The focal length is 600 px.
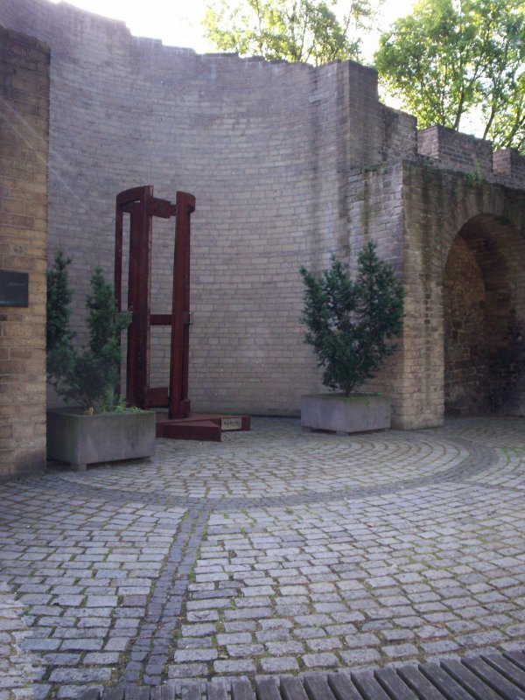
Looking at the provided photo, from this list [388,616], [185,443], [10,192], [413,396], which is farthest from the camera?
[413,396]

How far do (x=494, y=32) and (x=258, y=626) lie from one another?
21.1 m

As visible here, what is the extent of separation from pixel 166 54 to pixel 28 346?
8.61 m

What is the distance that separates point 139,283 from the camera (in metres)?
8.98

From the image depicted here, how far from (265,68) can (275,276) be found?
438cm

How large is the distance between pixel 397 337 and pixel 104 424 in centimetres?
535

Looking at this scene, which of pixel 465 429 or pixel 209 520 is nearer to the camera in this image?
pixel 209 520

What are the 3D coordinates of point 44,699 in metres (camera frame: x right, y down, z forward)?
(-0.83, 1.33, 2.28)

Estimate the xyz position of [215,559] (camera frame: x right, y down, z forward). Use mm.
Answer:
(-293, 1312, 3762)

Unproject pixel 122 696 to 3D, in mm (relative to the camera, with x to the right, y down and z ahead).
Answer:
(-534, 1324, 2299)

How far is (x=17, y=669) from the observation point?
2.47m

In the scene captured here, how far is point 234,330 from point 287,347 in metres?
1.14

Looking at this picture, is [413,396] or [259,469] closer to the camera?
[259,469]

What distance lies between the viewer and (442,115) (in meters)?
20.9

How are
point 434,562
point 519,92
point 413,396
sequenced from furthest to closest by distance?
point 519,92
point 413,396
point 434,562

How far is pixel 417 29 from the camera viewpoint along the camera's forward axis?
19.8 meters

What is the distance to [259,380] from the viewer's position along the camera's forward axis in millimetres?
12164

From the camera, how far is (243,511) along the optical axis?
16.0 feet

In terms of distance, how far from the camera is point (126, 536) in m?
4.18

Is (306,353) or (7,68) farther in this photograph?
(306,353)

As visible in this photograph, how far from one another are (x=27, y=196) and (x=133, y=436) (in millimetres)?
2800

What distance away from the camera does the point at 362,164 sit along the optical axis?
38.2 ft

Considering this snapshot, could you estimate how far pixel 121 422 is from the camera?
6.68 m
